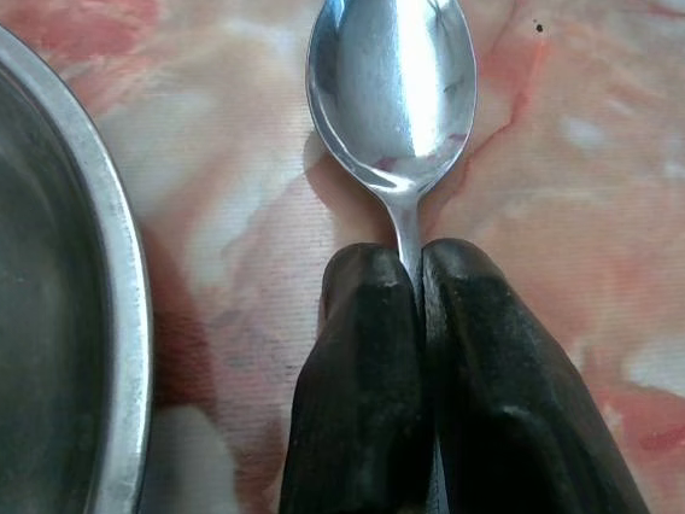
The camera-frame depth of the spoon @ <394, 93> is 115 mm.
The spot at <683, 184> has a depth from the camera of 128 mm.
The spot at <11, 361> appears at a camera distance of 92 mm.
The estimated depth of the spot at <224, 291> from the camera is 100 mm.
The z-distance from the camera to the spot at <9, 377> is 91 mm.
